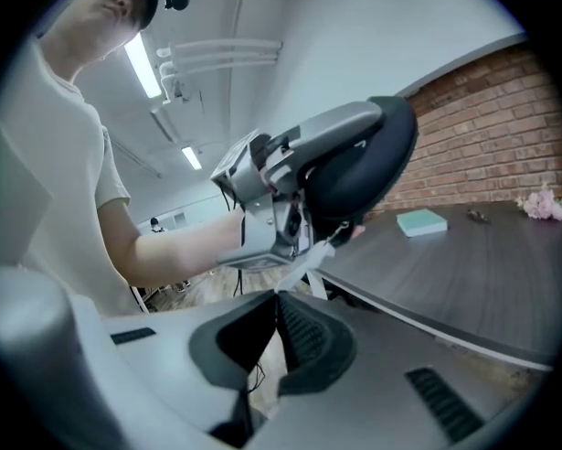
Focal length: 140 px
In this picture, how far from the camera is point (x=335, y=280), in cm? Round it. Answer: 41
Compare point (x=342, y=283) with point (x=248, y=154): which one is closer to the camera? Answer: point (x=248, y=154)
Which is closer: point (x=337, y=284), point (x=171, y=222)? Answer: point (x=337, y=284)
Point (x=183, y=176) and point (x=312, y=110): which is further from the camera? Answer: point (x=183, y=176)
